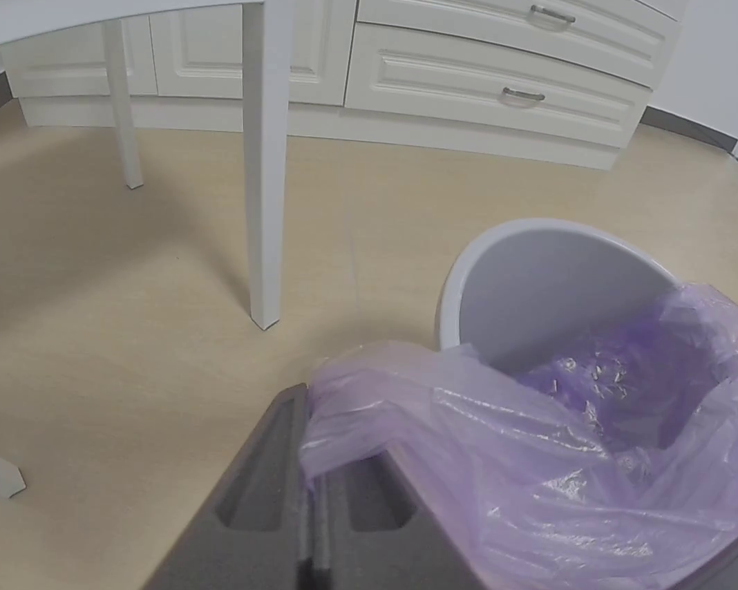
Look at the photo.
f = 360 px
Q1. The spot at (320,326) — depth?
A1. Roughly 44.6 cm from the viewpoint.

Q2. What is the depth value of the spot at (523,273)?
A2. Estimated at 26.0 cm.

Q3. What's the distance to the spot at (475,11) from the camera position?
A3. Roughly 53.3 cm from the viewpoint.

